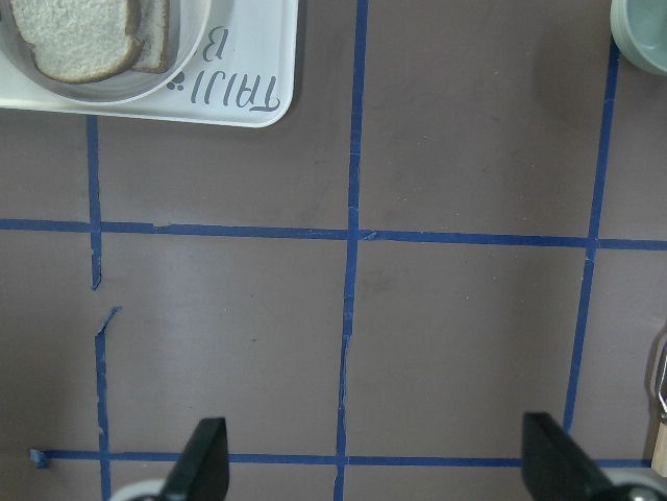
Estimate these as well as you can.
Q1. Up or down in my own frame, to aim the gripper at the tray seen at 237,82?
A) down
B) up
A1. B) up

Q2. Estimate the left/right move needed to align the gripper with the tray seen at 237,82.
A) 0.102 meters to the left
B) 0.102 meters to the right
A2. A) 0.102 meters to the left

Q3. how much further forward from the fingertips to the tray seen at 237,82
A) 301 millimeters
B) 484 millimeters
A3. A) 301 millimeters

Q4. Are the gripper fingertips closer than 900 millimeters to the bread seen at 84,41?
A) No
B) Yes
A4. B) Yes

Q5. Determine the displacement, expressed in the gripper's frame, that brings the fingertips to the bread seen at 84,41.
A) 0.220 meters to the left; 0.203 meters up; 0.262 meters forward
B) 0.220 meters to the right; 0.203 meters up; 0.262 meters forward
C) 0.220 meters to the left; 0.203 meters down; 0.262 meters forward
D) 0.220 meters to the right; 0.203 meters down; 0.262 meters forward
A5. A) 0.220 meters to the left; 0.203 meters up; 0.262 meters forward

